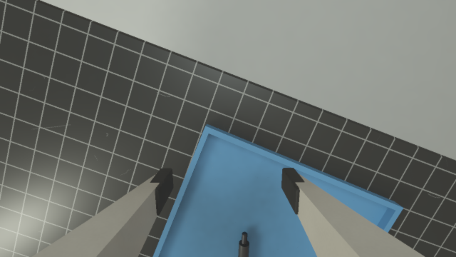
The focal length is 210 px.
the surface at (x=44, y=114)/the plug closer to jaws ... The plug.
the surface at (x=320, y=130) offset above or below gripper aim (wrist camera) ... 0.015 metres up.
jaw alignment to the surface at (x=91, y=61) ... 0.119 metres to the left, then 0.076 metres up.
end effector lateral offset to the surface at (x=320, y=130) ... 0.085 metres to the right.
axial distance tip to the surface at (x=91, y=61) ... 0.073 metres.
